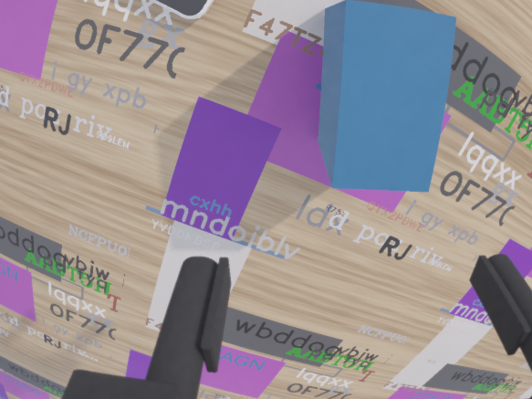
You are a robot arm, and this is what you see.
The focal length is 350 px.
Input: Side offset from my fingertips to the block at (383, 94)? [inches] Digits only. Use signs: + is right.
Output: 0.9
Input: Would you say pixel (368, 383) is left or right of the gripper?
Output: right
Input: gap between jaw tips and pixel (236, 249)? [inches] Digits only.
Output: 7.4
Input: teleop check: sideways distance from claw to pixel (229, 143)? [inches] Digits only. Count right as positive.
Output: -2.2
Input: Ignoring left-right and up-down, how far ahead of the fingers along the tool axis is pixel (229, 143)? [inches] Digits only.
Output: 5.8
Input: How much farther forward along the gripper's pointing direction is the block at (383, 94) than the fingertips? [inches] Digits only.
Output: 3.0
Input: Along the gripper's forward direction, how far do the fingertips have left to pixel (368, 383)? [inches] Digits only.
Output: 5.5
